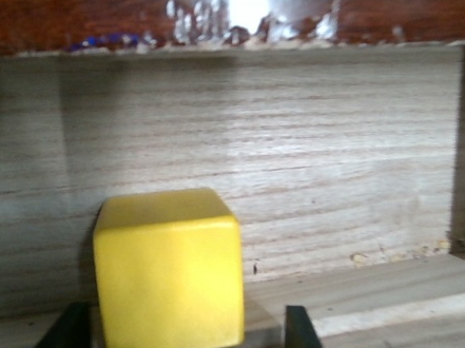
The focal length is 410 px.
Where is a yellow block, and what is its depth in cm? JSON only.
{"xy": [167, 248], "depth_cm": 13.9}
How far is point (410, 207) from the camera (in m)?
0.21
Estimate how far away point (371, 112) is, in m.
0.20
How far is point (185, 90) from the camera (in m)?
0.18
